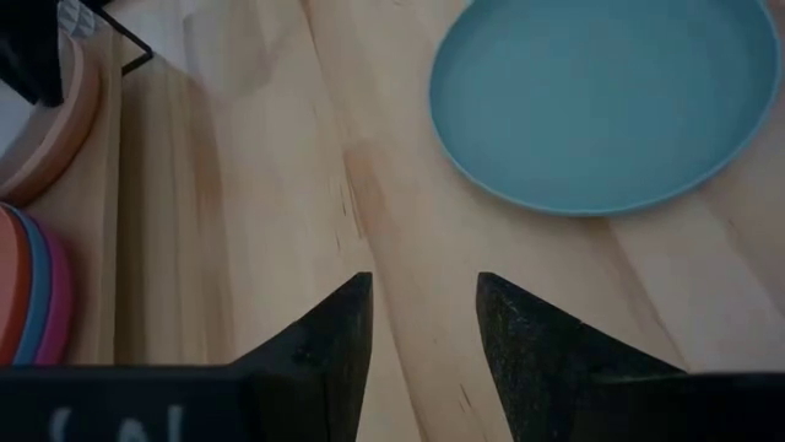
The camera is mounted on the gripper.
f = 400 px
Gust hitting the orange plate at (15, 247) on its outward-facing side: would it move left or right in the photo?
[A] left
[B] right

[B] right

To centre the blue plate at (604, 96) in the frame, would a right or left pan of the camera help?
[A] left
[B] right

[B] right

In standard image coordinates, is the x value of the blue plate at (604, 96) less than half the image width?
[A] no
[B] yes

[A] no

